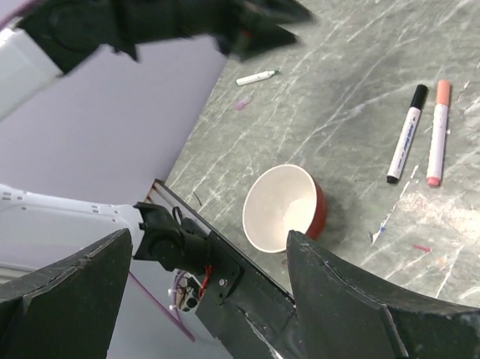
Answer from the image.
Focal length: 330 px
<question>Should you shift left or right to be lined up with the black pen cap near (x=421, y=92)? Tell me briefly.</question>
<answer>Measured against the claw, the black pen cap near (x=421, y=92) lies right.</answer>
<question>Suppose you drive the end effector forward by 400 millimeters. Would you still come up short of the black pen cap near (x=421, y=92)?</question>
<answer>No.</answer>
